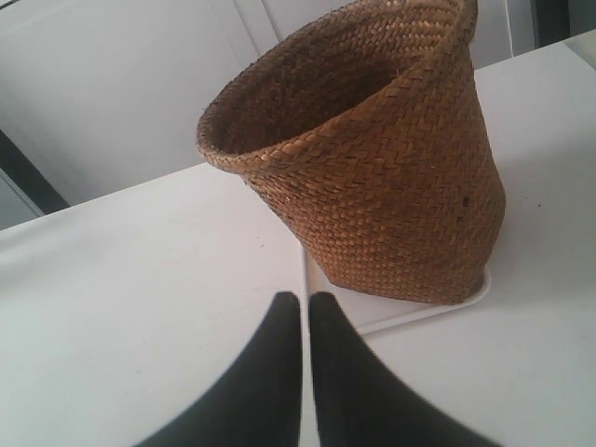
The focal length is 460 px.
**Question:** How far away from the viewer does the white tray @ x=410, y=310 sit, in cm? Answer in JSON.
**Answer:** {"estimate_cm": 45.8}

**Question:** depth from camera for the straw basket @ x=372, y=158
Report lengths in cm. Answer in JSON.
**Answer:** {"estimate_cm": 32.9}

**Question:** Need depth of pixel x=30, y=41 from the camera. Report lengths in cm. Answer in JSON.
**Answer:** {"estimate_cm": 124.7}

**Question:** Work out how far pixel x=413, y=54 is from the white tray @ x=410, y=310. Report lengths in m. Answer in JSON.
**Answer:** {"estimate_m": 0.261}

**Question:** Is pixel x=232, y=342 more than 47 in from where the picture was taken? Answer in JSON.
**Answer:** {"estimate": false}

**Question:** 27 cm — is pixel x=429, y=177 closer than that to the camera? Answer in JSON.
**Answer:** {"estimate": false}

